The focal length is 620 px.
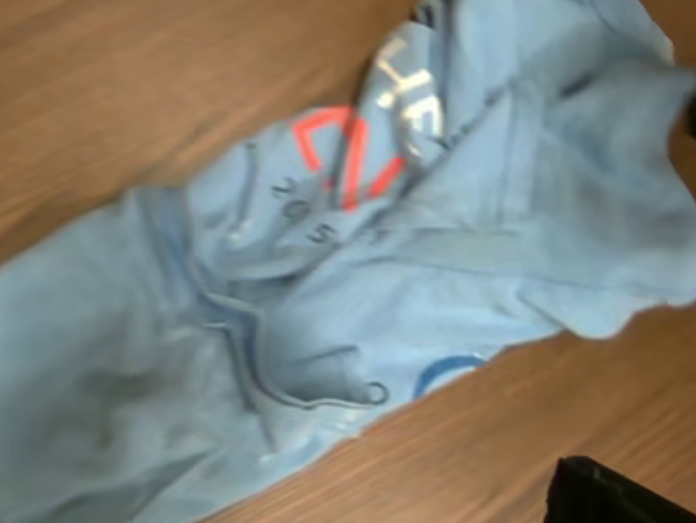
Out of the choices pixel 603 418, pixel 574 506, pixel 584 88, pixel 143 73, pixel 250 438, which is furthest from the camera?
pixel 603 418

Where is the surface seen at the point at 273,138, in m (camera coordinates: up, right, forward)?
(0.068, -0.042, 0.342)

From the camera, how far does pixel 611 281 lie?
35.8cm

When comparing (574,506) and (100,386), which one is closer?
(574,506)

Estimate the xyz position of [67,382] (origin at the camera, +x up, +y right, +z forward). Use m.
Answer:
(-0.065, -0.149, 0.311)

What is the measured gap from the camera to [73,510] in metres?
0.31

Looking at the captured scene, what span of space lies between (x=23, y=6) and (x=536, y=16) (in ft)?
1.00

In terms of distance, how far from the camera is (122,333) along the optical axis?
319 mm

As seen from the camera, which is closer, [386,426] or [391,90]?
[391,90]

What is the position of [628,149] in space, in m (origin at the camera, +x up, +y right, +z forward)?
(0.064, 0.157, 0.377)

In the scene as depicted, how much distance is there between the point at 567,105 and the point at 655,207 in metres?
0.08

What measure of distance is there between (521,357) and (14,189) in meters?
0.32

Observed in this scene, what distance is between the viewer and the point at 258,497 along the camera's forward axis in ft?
1.19

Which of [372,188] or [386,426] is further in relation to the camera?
[386,426]

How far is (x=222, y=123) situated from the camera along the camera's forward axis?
34.8cm

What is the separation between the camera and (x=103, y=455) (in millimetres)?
310

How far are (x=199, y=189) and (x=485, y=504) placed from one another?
265 millimetres

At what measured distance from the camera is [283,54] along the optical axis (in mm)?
357

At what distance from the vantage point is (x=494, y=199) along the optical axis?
34.3 cm

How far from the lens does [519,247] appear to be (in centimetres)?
34.9

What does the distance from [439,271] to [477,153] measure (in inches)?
2.62

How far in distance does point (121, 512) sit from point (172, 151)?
0.652 ft

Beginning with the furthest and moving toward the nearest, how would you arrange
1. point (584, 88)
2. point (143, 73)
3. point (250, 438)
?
point (584, 88)
point (143, 73)
point (250, 438)
